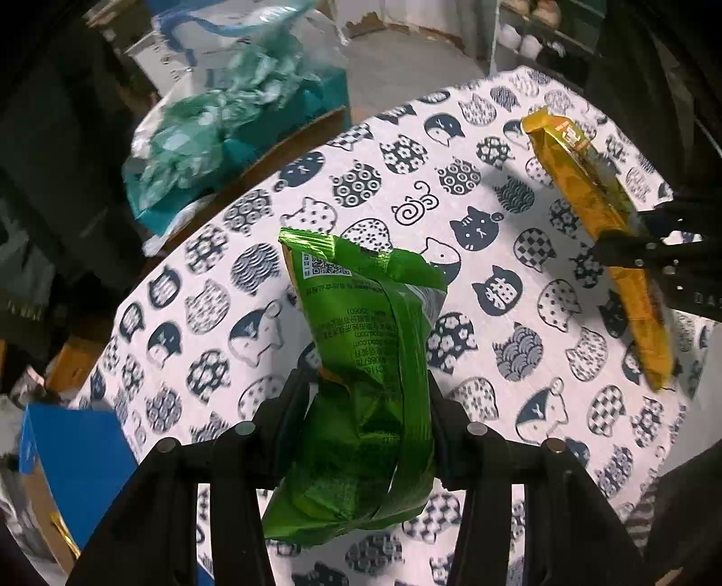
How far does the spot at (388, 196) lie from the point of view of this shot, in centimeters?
20.3
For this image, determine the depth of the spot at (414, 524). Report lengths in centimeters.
13.7
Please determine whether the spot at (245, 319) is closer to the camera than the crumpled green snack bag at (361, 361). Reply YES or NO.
NO
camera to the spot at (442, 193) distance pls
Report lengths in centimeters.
20.2
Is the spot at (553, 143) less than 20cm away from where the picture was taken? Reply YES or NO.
YES
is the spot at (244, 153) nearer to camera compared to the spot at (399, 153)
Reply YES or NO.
NO
